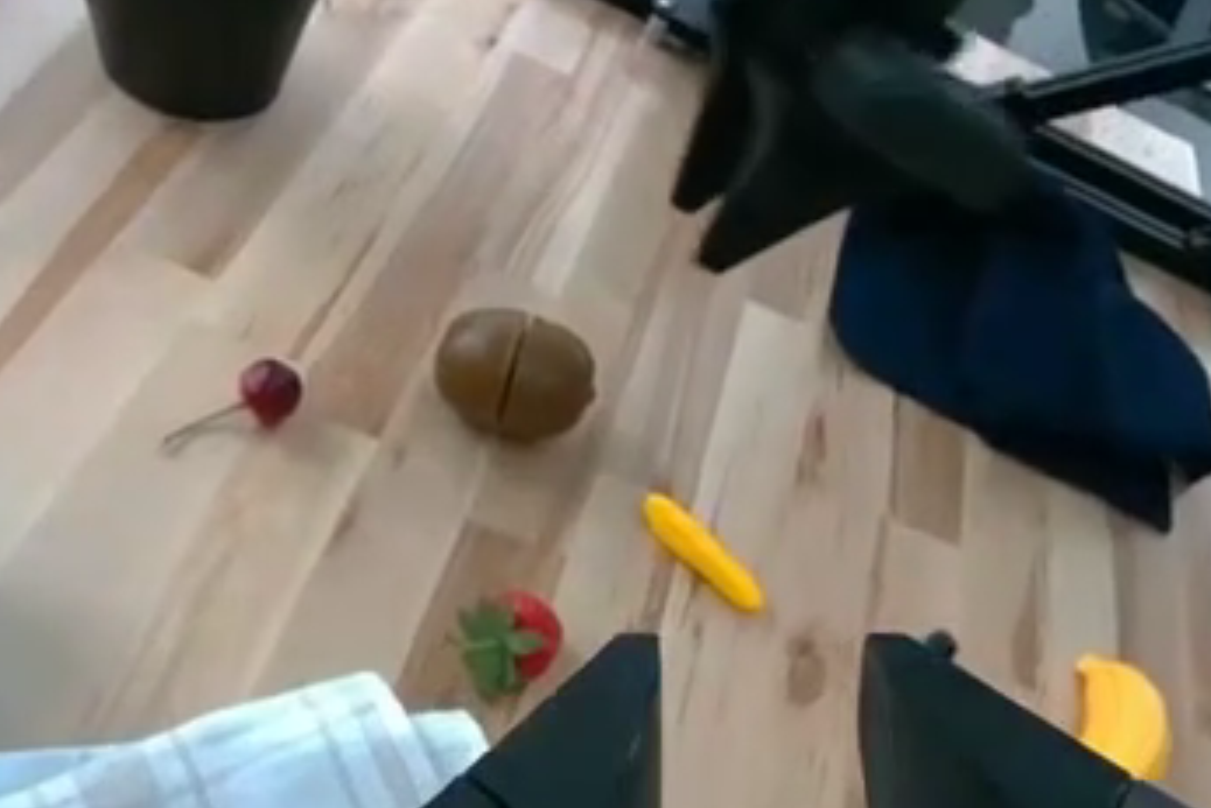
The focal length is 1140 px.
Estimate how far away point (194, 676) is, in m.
0.38
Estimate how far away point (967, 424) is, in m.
0.60
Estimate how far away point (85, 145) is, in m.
0.49
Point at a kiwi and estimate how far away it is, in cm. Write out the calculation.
Location: (516, 372)
Endpoints: (435, 376), (593, 376)
Size in the image = 593 - 435 = 158 px
Actual size ≈ 6.4 cm
Depth = focal length × actual size / size in the image = 1140 × 6.4 / 158 = 46.2 cm
